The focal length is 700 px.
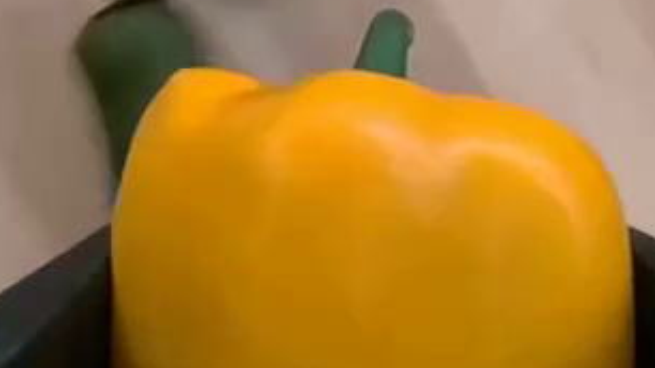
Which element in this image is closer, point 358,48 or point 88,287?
point 88,287

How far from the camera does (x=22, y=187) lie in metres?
0.221

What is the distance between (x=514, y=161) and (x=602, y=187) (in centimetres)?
1.5

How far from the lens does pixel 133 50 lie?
0.635 ft

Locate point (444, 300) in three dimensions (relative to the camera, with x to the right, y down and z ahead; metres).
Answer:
(0.012, 0.012, 0.076)

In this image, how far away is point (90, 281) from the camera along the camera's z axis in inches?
3.23

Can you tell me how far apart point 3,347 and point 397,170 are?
4.3cm

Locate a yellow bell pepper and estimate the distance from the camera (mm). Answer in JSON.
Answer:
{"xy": [371, 294], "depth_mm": 74}

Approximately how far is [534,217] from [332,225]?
23mm

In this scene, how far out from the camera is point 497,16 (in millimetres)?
218

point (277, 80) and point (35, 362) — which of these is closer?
point (35, 362)

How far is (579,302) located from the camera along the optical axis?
0.081m

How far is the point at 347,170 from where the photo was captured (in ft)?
0.244

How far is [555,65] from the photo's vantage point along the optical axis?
0.219 m

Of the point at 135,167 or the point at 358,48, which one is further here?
the point at 358,48

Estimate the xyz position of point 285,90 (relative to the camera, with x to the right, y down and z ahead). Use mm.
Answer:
(-5, -11, 80)

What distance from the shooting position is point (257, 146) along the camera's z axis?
0.075 meters
